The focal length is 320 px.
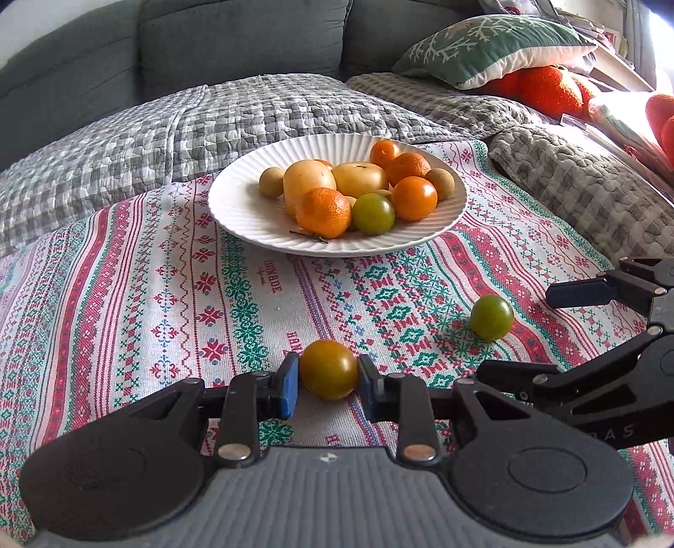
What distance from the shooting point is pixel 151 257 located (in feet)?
0.746

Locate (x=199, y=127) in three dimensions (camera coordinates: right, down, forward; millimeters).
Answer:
(-163, -204, 337)

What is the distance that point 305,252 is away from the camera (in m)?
0.175

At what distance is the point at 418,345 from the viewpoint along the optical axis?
0.177 metres

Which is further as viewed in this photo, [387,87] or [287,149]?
[387,87]

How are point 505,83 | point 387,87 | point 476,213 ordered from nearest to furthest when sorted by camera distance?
point 476,213 → point 505,83 → point 387,87

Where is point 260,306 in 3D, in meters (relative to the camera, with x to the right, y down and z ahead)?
(-0.044, 0.012, 0.201)

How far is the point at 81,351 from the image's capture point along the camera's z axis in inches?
6.50

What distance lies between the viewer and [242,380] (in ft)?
0.316

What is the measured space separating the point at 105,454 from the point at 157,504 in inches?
0.85

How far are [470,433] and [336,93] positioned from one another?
502 mm

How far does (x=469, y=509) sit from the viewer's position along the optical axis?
4.2 cm

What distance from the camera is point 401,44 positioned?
66.2cm

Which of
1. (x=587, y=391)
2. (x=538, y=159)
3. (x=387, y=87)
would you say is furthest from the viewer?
(x=387, y=87)

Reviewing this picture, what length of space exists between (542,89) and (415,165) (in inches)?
18.02

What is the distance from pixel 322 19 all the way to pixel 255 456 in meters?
0.921

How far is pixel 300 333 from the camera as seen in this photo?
0.616ft

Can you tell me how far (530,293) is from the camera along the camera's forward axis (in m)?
0.199

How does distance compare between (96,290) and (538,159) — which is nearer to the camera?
(96,290)

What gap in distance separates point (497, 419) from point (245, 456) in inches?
2.75

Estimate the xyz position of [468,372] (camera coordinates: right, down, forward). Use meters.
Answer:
(0.080, 0.047, 0.161)

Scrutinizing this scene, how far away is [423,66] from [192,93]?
51.7cm

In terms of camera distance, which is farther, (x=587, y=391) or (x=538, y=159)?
(x=538, y=159)
